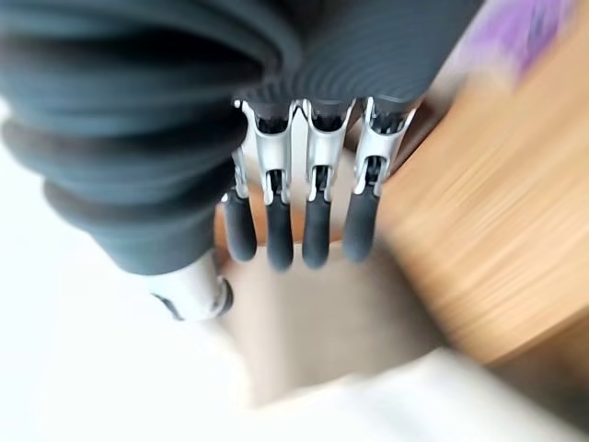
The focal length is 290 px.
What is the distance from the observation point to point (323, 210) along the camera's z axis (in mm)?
148

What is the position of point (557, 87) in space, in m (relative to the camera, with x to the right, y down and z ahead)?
(0.343, -0.182, 0.355)

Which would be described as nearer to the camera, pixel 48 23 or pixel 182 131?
pixel 48 23

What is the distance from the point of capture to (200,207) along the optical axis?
0.329ft

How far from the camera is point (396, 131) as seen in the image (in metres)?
0.12

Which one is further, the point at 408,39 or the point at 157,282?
the point at 157,282

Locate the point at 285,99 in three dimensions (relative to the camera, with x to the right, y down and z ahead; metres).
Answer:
(0.001, -0.035, 0.075)

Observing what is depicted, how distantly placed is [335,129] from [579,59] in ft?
1.37

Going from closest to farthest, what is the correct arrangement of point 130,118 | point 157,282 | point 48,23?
point 48,23, point 130,118, point 157,282

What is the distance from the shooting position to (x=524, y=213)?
1.264ft

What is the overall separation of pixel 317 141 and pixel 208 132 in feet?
0.20

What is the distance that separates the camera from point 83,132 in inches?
2.68

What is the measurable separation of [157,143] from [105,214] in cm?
2.6

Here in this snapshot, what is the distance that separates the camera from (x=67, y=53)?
0.152ft

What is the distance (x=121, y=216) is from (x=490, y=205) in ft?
1.66

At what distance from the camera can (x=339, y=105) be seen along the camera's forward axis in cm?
11.0

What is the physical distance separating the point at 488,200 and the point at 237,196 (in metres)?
0.45

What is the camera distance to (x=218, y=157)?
8.6 centimetres

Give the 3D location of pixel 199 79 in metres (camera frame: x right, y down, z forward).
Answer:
(-0.015, -0.029, 0.055)

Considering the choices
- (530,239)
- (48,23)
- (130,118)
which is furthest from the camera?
(530,239)

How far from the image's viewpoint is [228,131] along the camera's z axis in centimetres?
8.3

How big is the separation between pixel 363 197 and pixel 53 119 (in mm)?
115

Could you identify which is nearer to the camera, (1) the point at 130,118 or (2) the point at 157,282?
(1) the point at 130,118
